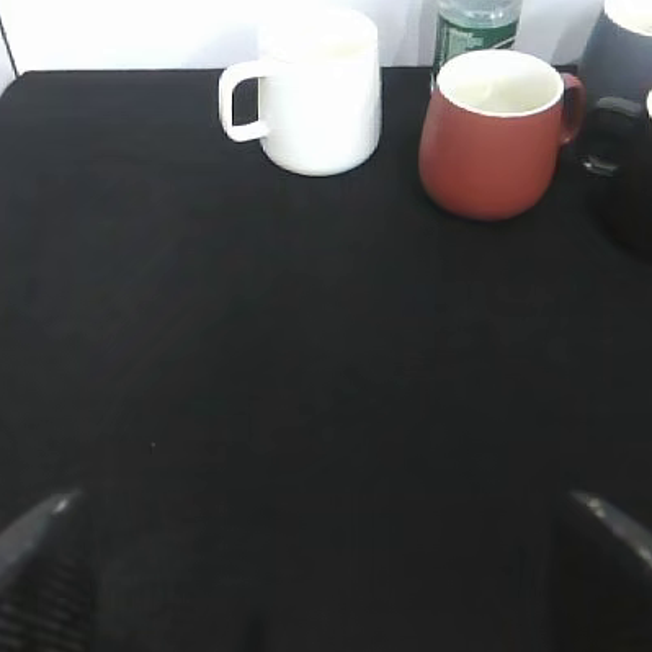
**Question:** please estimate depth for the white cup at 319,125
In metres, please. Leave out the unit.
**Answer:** 0.541

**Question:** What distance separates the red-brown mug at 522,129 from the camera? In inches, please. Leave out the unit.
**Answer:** 18.8

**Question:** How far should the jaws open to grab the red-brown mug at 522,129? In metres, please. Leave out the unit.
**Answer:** 0.086

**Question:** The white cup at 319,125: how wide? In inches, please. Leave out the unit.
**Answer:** 4.3

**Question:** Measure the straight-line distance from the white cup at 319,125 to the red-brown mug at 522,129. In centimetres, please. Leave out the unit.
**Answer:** 13.6

